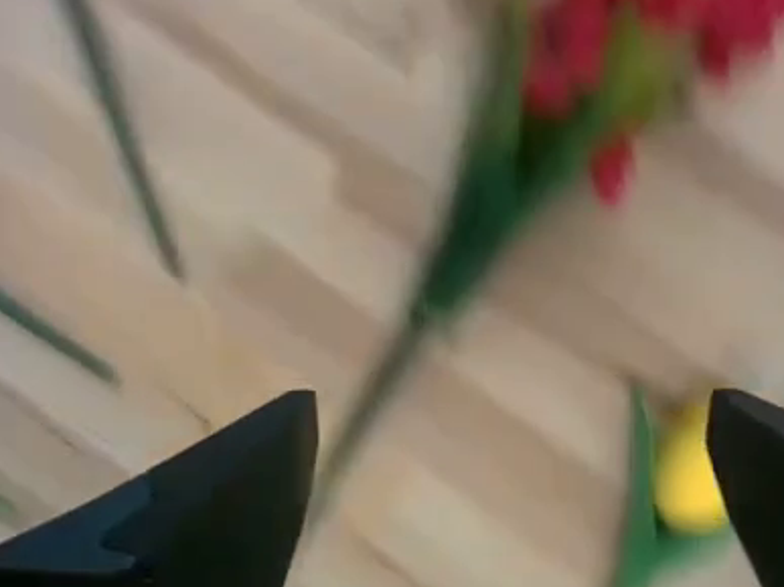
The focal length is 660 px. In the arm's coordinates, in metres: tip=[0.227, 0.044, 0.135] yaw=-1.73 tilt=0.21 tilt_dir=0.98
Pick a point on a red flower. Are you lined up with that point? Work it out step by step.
Red flower: pixel (633, 37)
Spot straight below the gripper: (569, 257)
Error right in the picture ≈ 0.018 m
Error up in the picture ≈ 0.074 m
Picture right, in the arm's axes = (cos(yaw), sin(yaw)) = (cos(-1.73), sin(-1.73)) = (-0.159, -0.987)
Picture up, in the arm's axes = (-sin(yaw), cos(yaw)) = (0.987, -0.159)
Move = error right × picture right + error up × picture up = 0.018 × (-0.159, -0.987) + 0.074 × (0.987, -0.159) = (0.070, -0.030) m
New position = tip + move = (0.227, 0.044) + (0.070, -0.030) = (0.297, 0.014) m
Distance to move = √(0.070² + (-0.030)²) = 0.076 m
Lined up (within 0.02 m)? 0.076 ≥ 0.02, so no
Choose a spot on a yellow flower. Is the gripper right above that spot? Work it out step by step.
Yellow flower: pixel (691, 468)
Spot straight below the gripper: (569, 257)
Error right in the picture ≈ 0.048 m
Error up in the picture ≈ -0.071 m
Picture right, in the arm's axes = (cos(yaw), sin(yaw)) = (cos(-1.73), sin(-1.73)) = (-0.159, -0.987)
Picture up, in the arm's axes = (-sin(yaw), cos(yaw)) = (0.987, -0.159)
Move = error right × picture right + error up × picture up = 0.048 × (-0.159, -0.987) + (-0.071) × (0.987, -0.159) = (-0.078, -0.036) m
New position = tip + move = (0.227, 0.044) + (-0.078, -0.036) = (0.149, 0.008) m
Distance to move = √((-0.078)² + (-0.036)²) = 0.086 m
Lined up (within 0.02 m)? 0.086 ≥ 0.02, so no
